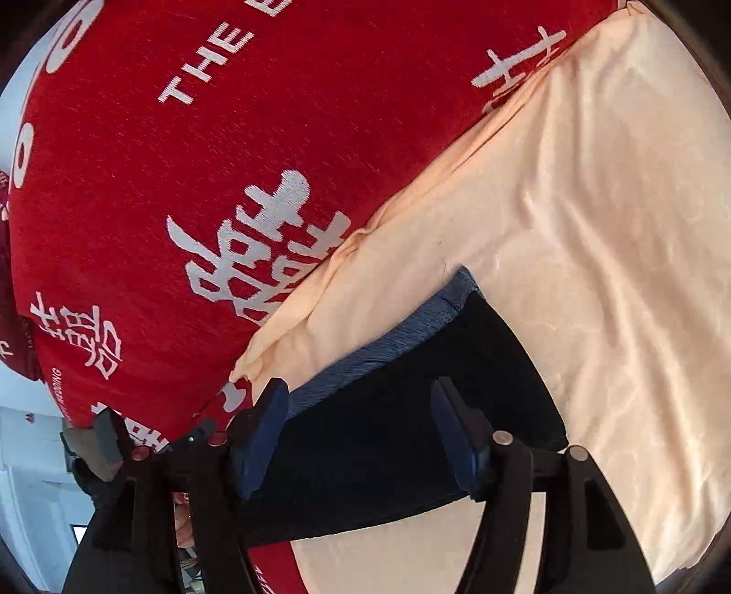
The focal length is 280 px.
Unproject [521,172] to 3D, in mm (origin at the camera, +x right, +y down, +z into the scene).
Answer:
(149, -129, 208)

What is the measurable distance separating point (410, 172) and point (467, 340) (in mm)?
167

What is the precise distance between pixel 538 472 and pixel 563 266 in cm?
17.4

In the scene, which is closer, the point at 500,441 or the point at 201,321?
the point at 500,441

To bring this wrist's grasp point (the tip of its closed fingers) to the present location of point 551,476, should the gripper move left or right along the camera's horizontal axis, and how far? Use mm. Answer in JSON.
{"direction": "right", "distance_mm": 60}

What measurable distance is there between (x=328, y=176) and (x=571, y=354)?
24.8 centimetres

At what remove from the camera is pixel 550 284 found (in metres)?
0.182

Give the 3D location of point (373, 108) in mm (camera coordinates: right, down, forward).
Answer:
(11, -176, 198)

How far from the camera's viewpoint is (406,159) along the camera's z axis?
23.7 cm

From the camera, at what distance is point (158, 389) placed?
43.1 cm

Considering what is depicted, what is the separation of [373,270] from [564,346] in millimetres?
188

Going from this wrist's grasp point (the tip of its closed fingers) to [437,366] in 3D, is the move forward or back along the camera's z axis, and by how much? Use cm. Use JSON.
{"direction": "forward", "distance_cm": 8.6}

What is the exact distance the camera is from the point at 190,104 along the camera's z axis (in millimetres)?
169

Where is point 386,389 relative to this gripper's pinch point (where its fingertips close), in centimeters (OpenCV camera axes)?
(2.2, 3.2, 11.2)

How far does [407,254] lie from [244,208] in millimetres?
162

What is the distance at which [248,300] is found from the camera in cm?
31.1

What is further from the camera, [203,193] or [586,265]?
[203,193]

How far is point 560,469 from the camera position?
6.4 cm

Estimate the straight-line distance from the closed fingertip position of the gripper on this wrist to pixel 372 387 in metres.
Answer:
0.127

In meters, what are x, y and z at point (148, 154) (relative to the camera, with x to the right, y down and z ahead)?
(-0.209, -0.155, 0.186)

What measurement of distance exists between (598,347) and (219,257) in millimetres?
348

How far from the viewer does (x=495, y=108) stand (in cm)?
21.0

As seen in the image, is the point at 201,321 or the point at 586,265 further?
the point at 201,321

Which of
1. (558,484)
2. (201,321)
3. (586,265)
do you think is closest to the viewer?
(558,484)

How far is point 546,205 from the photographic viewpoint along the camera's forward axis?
192 millimetres

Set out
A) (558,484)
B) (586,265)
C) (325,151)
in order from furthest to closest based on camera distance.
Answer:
(325,151)
(586,265)
(558,484)

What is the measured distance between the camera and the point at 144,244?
0.243 m
